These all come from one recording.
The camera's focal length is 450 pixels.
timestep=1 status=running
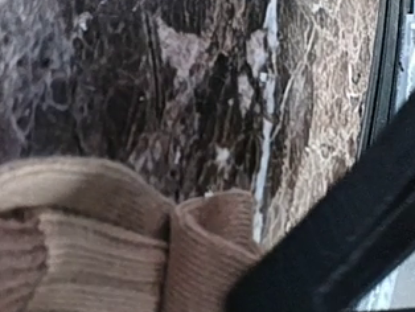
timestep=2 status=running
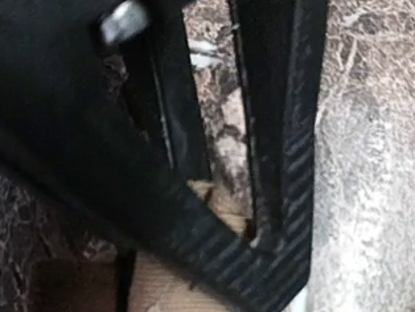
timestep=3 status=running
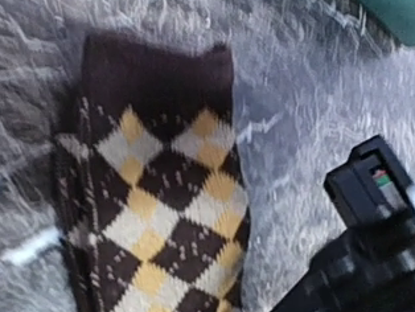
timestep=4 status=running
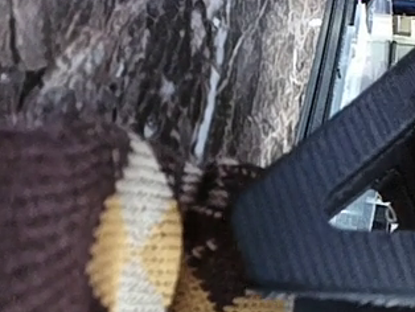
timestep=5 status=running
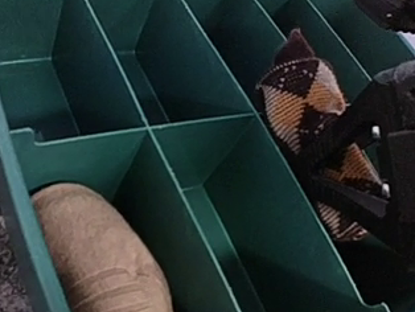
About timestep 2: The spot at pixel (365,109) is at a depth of 5.2 in.
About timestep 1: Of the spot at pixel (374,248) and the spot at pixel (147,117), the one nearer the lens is the spot at pixel (374,248).
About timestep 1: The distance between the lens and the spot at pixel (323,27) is 6.6 in.
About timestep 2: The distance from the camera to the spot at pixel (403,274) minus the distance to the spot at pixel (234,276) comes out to 1.6 in.
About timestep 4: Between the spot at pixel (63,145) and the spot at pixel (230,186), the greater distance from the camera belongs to the spot at pixel (230,186).
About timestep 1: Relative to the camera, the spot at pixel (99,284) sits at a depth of 2.7 in.
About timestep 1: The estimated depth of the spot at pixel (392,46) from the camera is 10.2 in.
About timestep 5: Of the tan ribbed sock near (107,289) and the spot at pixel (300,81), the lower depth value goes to the tan ribbed sock near (107,289).
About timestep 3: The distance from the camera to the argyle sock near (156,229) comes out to 6.6 in.
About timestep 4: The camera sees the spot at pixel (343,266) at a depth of 2.8 in.
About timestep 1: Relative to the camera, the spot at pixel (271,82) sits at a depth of 5.3 in.
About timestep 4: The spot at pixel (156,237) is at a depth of 3.2 in.
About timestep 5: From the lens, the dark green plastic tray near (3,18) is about 8.8 in away.
